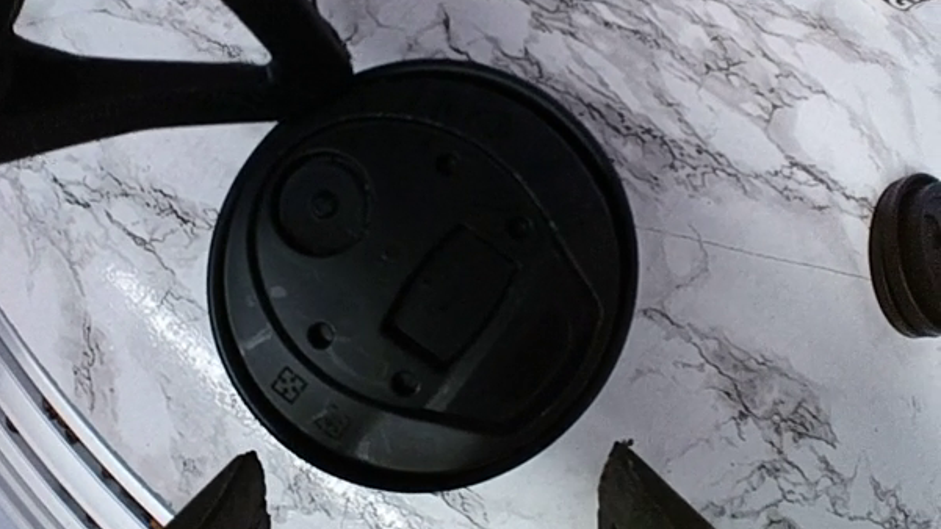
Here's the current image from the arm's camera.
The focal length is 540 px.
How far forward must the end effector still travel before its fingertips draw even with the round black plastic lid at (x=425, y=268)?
0.018m
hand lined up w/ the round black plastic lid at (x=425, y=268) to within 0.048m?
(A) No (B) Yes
B
